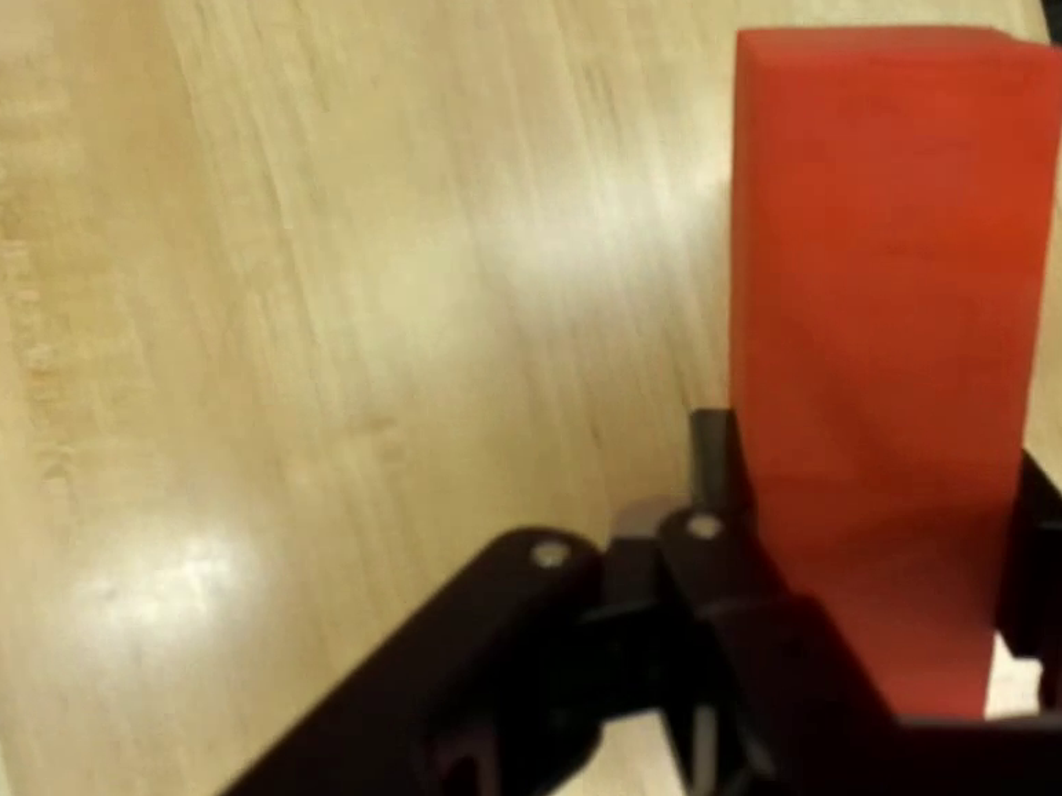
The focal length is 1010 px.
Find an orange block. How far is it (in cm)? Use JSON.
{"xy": [900, 119], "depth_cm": 12.0}
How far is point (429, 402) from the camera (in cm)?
22.1
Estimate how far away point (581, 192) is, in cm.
21.9
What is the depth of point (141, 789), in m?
0.23
